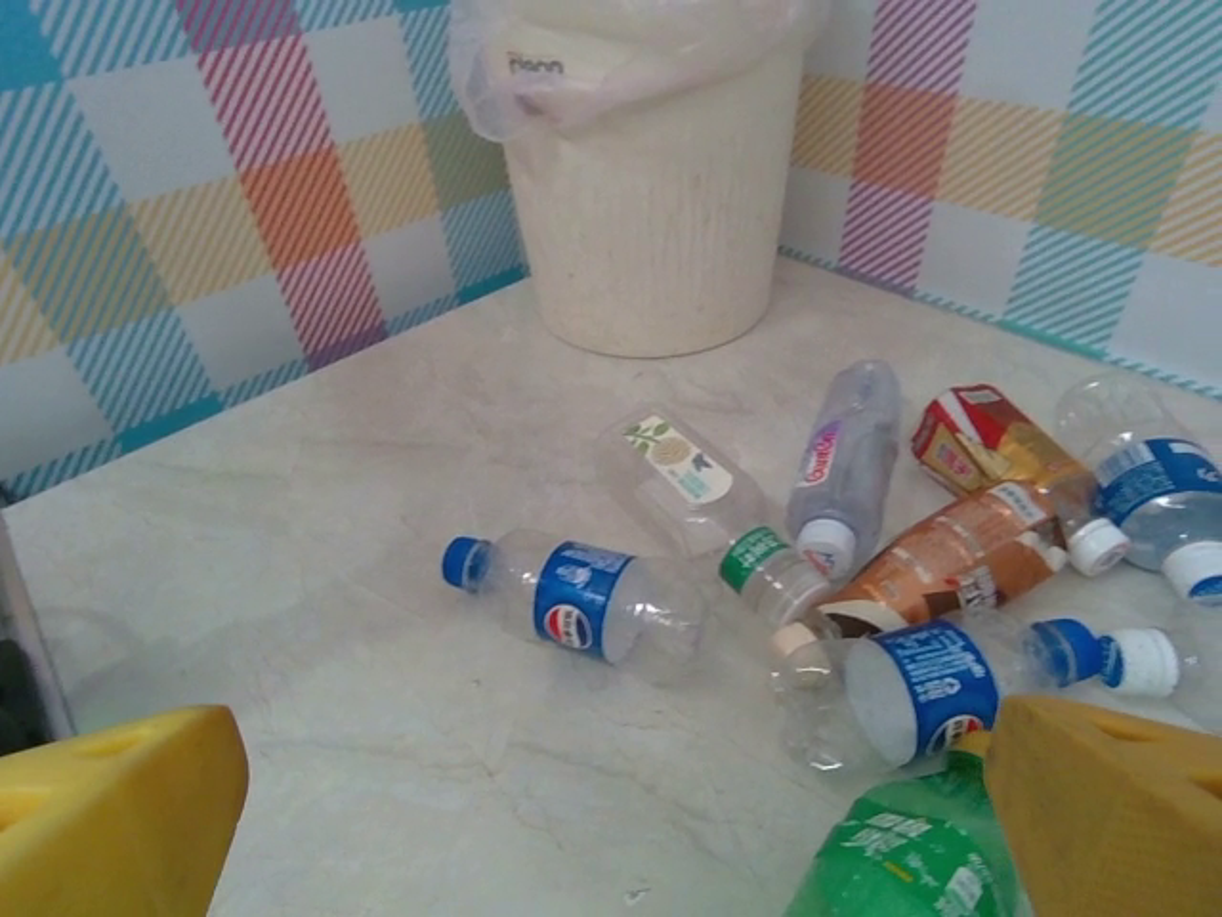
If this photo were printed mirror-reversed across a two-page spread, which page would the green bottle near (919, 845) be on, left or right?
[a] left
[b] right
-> a
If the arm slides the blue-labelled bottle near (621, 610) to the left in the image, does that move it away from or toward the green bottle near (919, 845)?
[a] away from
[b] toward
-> a
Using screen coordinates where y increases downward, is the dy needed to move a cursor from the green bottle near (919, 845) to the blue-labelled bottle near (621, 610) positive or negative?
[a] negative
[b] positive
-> a
